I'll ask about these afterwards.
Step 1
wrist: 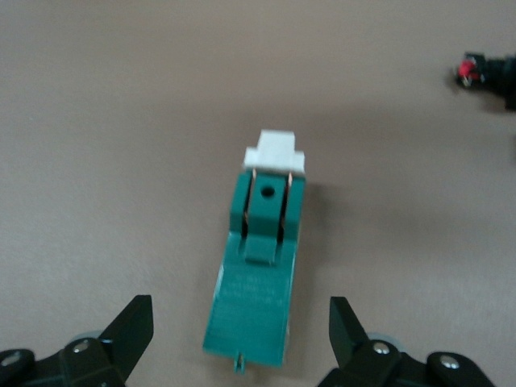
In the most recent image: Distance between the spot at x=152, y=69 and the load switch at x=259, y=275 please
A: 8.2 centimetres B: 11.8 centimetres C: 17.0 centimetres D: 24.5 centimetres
D
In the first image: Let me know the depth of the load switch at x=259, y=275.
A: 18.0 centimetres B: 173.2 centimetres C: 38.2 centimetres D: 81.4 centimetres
A
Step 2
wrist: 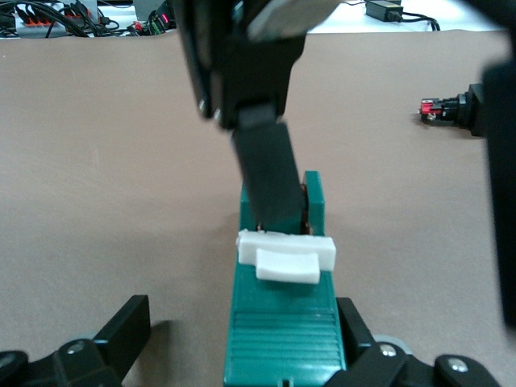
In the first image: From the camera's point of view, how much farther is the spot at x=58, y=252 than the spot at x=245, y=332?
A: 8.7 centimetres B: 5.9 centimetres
B
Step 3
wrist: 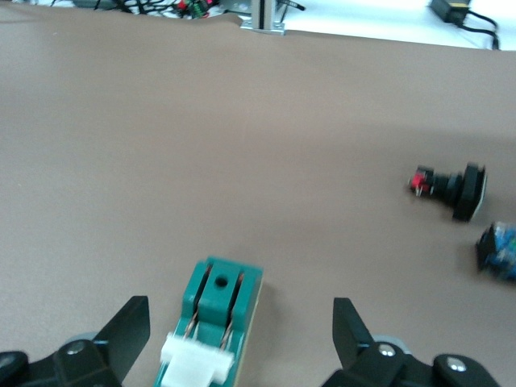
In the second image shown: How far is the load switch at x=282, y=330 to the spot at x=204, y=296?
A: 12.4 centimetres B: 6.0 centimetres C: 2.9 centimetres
B
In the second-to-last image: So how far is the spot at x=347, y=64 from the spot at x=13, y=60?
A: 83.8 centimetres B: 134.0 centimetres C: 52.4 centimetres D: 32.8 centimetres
C
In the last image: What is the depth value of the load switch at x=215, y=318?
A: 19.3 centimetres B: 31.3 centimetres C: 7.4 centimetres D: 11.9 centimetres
A
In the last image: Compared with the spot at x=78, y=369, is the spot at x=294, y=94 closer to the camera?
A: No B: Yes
A
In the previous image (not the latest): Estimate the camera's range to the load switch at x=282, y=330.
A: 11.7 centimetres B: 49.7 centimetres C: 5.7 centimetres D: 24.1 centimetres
A
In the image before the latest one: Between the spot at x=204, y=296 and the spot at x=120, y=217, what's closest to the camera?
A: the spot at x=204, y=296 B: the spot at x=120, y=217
A
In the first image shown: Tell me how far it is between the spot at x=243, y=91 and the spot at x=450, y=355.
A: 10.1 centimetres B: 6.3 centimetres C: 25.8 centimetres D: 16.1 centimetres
C
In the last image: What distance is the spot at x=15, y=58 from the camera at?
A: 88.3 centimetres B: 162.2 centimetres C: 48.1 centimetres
C
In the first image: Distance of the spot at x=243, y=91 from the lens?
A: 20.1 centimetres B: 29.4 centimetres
B
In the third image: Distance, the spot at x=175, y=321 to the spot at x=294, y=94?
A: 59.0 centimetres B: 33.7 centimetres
B
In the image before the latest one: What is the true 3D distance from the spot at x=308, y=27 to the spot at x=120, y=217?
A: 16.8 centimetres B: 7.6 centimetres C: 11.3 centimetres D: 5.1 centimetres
A
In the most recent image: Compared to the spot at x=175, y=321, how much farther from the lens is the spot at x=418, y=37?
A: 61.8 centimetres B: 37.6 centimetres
B
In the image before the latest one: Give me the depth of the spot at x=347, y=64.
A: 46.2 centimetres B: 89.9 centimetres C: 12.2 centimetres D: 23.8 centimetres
A
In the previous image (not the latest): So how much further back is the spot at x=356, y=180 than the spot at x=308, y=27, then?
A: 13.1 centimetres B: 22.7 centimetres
A
